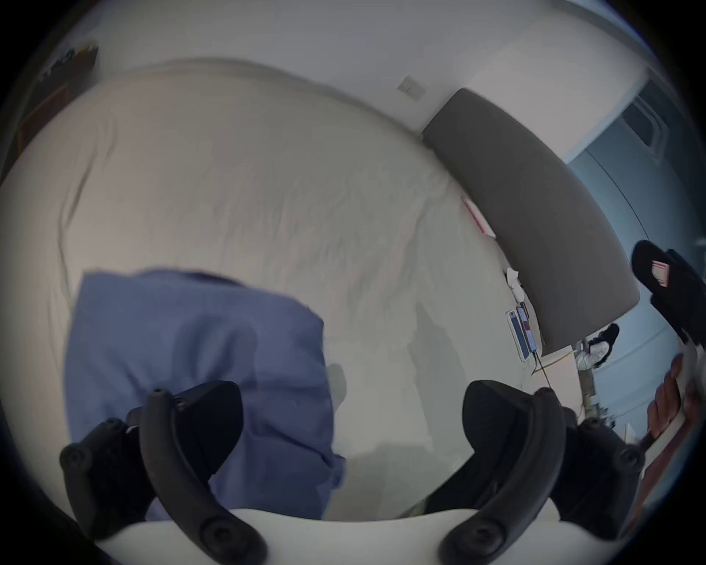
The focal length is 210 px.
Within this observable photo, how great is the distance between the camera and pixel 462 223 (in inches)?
24.48

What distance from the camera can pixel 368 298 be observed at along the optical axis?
10.32 inches

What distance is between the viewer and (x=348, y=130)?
0.53 metres

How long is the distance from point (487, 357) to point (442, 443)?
216 millimetres

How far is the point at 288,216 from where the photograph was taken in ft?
0.85

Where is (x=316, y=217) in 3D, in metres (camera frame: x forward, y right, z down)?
(0.282, -0.052, -0.093)

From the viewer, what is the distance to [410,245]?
14.63 inches

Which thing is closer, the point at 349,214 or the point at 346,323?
the point at 346,323

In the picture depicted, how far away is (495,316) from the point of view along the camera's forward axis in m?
0.45

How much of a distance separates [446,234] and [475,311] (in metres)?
0.21

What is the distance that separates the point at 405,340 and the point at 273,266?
186 millimetres

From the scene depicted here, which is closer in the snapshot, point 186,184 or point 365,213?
point 186,184

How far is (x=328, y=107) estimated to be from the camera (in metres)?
0.59

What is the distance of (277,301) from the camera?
18.7cm

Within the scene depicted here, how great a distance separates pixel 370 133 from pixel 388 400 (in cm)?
77.9

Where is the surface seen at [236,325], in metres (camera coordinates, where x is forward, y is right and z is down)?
(0.157, -0.099, 0.036)

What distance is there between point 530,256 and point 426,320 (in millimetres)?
749

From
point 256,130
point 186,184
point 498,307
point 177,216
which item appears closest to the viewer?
point 177,216

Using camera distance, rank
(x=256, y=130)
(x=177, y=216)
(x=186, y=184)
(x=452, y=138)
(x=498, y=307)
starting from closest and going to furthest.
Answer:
(x=177, y=216) < (x=186, y=184) < (x=256, y=130) < (x=498, y=307) < (x=452, y=138)

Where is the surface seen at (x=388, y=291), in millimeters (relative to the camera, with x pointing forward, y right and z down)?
(286, 48, 11)

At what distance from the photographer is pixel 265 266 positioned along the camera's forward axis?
211 millimetres

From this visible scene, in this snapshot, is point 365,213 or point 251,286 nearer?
point 251,286

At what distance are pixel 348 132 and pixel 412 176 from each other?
238 millimetres
